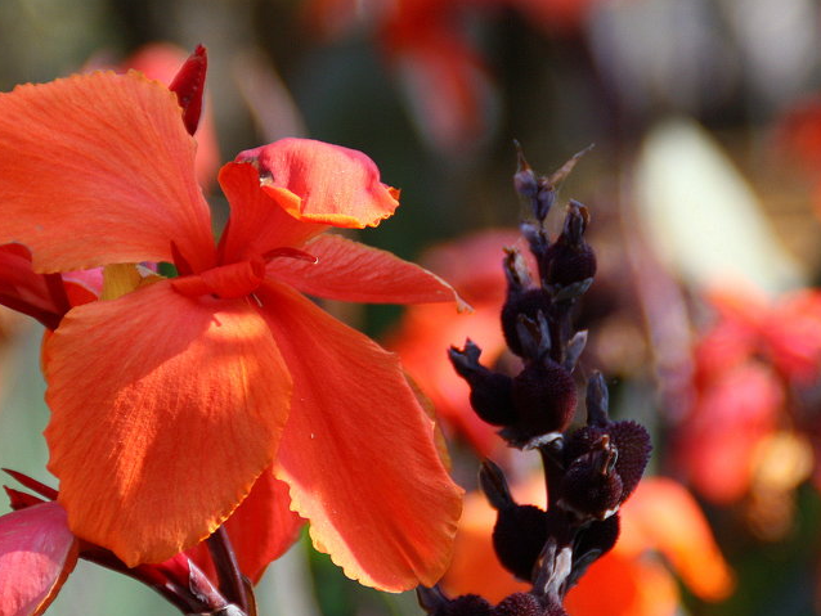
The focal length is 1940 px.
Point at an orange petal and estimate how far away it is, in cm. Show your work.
Pixel: (359, 450)
Endpoints: (286, 287), (415, 584)
Size in pixels = sqrt((415 - 286)^2 + (584 - 287)^2) = 324 px
Actual size ≈ 6.3 cm
Distance = focal length * actual size / size in pixels = 1940 * 6.3 / 324 = 37.7 cm
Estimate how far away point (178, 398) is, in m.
0.36
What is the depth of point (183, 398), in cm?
36.1
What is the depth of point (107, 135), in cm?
38.2
